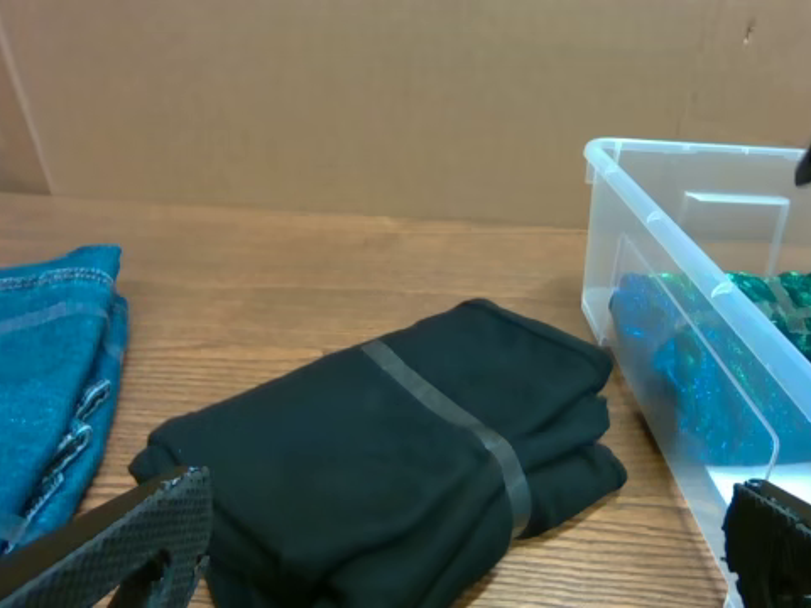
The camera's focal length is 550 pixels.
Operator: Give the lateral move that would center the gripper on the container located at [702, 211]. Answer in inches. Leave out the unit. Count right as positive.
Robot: 7.4
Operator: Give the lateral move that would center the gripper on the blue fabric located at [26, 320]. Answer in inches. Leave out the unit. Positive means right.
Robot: -10.5
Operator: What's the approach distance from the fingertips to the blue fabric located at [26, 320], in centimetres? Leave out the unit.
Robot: 21.7
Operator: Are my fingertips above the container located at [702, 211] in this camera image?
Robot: No
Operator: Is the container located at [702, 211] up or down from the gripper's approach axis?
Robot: down
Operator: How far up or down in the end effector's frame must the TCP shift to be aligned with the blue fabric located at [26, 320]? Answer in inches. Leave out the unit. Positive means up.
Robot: -3.1
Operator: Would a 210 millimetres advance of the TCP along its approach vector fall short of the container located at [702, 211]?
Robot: Yes
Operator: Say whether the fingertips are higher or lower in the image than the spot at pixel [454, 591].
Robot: Higher
